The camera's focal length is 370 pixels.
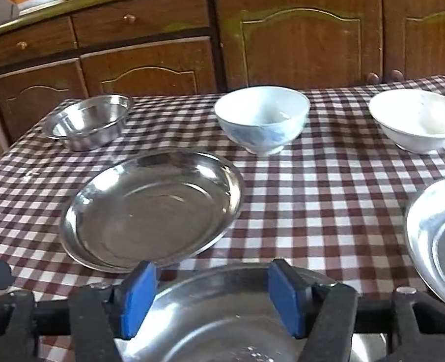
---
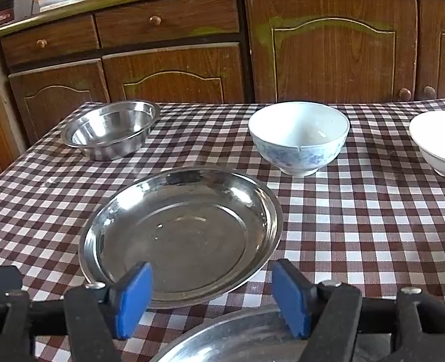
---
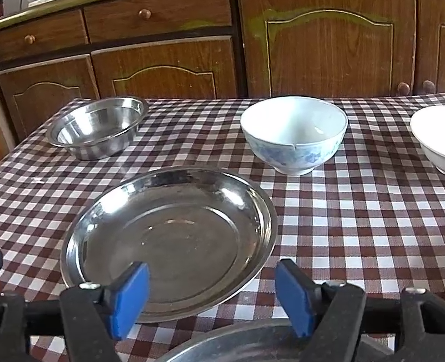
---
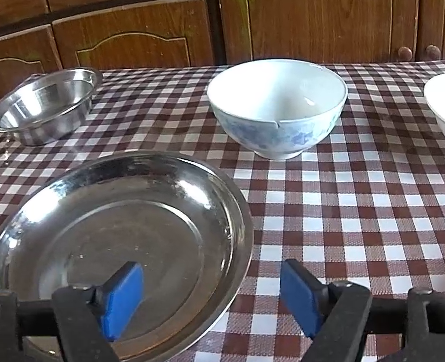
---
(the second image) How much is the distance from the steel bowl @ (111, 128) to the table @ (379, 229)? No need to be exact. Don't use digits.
four hundred fifty-nine millimetres
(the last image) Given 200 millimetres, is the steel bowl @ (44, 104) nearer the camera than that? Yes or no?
no
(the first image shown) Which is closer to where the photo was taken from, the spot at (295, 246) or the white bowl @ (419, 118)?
the spot at (295, 246)
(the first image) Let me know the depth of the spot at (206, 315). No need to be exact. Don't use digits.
two hundred eighty-four millimetres
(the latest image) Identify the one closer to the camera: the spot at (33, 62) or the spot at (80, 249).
the spot at (80, 249)
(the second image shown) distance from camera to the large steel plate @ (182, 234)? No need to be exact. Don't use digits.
three hundred ninety-four millimetres
